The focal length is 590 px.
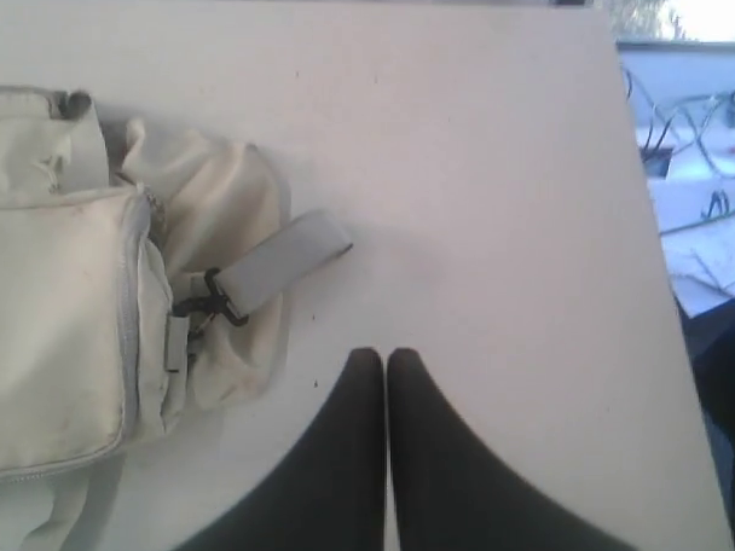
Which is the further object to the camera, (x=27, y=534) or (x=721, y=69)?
(x=721, y=69)

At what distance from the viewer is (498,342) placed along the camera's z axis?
526 mm

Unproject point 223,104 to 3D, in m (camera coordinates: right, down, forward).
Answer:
(-0.155, -0.184, 0.636)

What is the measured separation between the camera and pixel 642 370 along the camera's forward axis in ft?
1.709

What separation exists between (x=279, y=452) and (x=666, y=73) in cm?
170.7

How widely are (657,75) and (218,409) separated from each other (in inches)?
66.52

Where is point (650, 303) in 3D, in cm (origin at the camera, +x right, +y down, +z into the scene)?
(25.9, 2.6, 55.0)

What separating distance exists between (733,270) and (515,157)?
3.528ft

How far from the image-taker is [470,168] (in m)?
0.610

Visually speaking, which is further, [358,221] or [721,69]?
[721,69]

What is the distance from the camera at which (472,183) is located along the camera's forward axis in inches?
23.73

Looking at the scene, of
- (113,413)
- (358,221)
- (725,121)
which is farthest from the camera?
(725,121)

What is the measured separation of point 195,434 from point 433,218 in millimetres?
289

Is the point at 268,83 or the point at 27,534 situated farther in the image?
the point at 268,83

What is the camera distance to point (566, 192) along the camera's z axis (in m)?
0.602

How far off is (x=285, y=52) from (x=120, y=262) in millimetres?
342

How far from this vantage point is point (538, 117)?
644 millimetres

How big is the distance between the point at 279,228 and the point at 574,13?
1.586 feet

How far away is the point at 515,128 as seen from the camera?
0.636 metres

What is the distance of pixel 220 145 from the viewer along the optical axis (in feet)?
1.961

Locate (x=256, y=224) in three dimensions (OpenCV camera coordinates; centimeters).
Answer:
(-9.8, -4.6, 52.5)

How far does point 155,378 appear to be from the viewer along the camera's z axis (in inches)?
16.63

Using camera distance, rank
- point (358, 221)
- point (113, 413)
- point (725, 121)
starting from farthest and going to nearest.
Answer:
point (725, 121)
point (358, 221)
point (113, 413)
